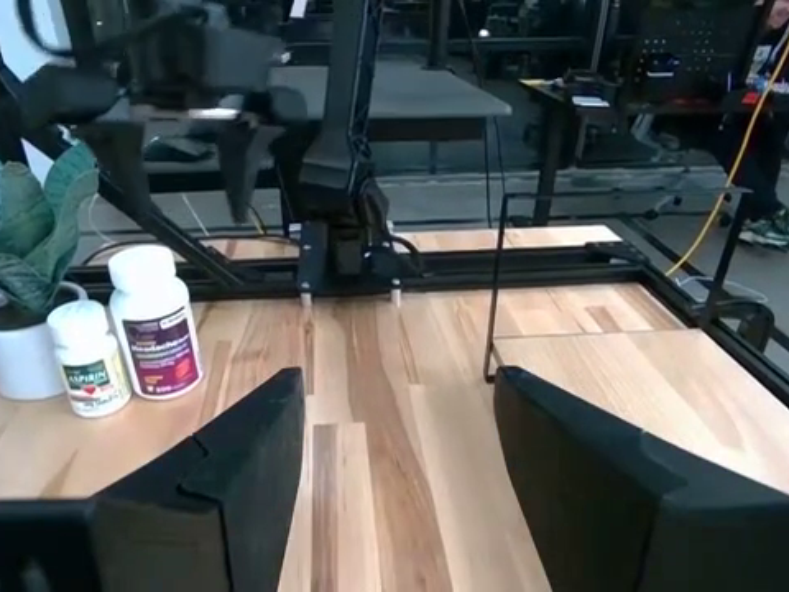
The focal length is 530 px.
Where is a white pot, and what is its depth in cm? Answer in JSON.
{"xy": [15, 351], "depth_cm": 46.1}
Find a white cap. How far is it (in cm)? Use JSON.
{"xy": [78, 321], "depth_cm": 43.0}
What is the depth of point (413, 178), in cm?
338.1
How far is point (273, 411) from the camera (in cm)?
8.2
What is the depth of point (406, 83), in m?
1.168
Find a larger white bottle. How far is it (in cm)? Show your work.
Position in the image: (152, 311)
Edge pixels: (139, 247), (168, 399)
Span in the image = √((168 − 139)² + (399 − 247)²) = 155 px
Real span ≈ 13.6 cm
Distance from the camera = focal length × real span / span in the image = 530 × 13.6 / 155 = 46.5 cm
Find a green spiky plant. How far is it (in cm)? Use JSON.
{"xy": [12, 247], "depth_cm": 43.9}
